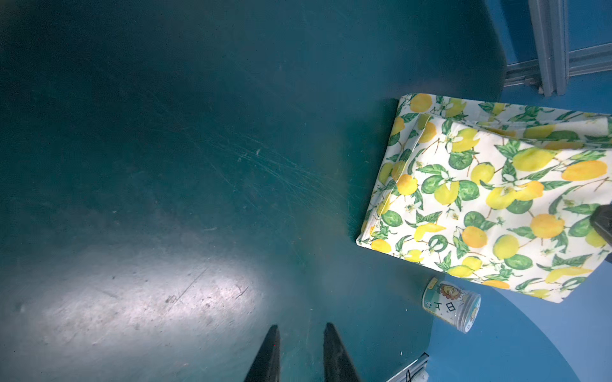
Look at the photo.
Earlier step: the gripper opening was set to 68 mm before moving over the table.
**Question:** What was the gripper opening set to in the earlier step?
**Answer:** 68 mm

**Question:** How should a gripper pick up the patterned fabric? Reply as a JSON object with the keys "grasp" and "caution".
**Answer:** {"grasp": "pinch the folded layers together at an edge", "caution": "lift slowly so the folds do not come undone"}

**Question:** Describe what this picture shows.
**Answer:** A folded white fabric with a lemon and leaf print lies on a scuffed dark teal surface, with a small printed cylindrical container near it and two dark gripper fingertips at the bottom edge.

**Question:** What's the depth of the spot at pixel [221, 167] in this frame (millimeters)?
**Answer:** 166

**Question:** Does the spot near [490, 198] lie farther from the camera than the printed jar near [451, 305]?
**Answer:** No

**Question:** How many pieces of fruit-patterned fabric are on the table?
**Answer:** One

